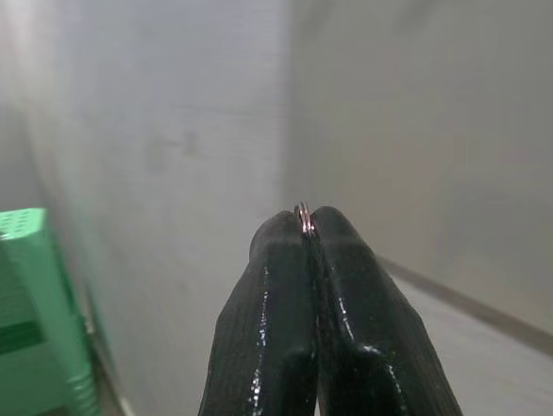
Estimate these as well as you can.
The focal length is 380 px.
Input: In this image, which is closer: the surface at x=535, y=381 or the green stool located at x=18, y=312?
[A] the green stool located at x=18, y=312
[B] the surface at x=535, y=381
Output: [B] the surface at x=535, y=381
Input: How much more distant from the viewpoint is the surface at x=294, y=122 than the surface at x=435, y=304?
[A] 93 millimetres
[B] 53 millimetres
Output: [B] 53 millimetres
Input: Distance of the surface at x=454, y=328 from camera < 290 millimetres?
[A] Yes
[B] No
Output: [A] Yes
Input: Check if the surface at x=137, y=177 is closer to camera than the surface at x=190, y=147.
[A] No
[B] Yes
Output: [A] No
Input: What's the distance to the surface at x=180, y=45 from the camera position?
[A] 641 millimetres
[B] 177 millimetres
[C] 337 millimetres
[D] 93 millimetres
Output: [C] 337 millimetres
